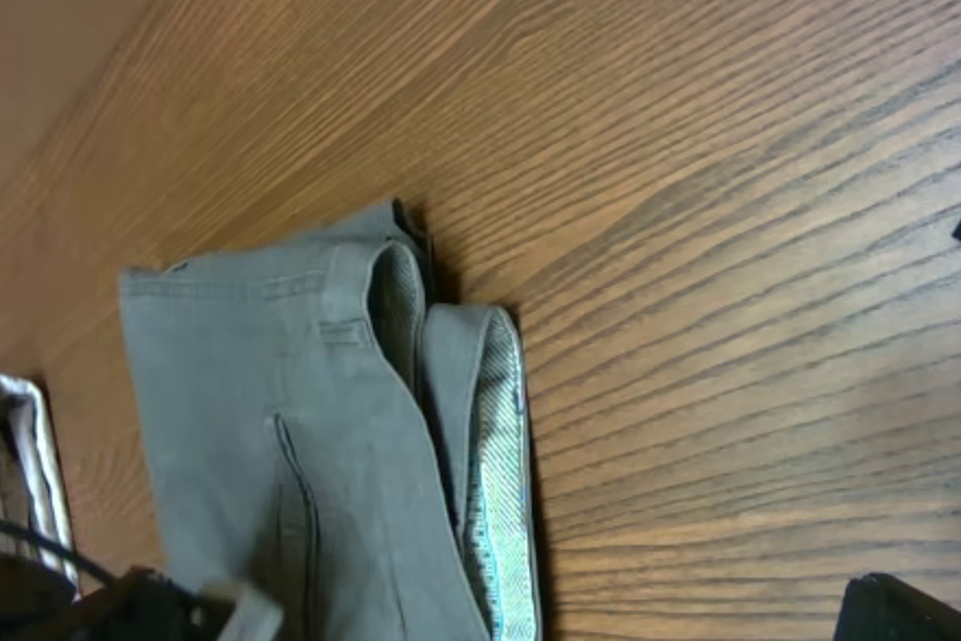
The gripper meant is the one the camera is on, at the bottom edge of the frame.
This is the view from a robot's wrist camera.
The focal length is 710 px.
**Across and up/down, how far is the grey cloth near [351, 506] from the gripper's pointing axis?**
left by 76 mm, down by 138 mm

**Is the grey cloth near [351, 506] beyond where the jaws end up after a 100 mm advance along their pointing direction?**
yes

